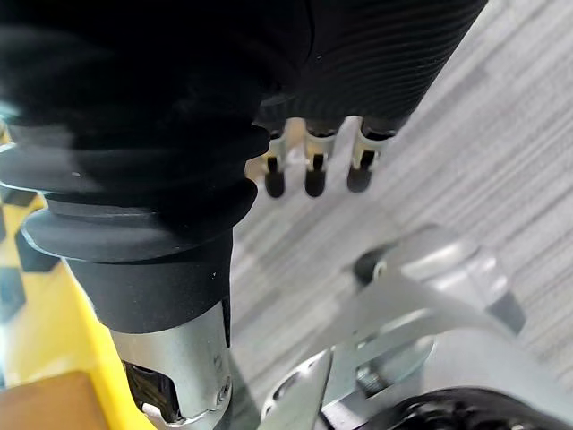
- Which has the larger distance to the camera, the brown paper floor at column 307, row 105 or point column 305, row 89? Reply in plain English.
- I can't tell, because I don't see any brown paper floor.
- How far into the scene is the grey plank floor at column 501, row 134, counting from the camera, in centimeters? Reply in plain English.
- That's 48.6 cm.
